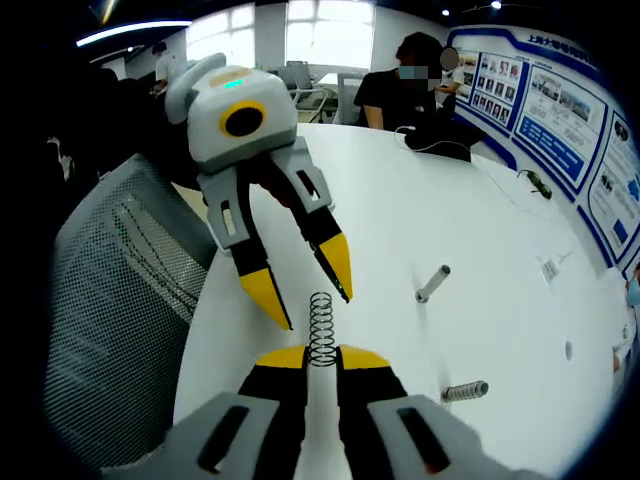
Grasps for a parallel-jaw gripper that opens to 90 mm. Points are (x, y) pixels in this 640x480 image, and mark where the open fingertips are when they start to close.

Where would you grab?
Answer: [[430, 306], [433, 267]]

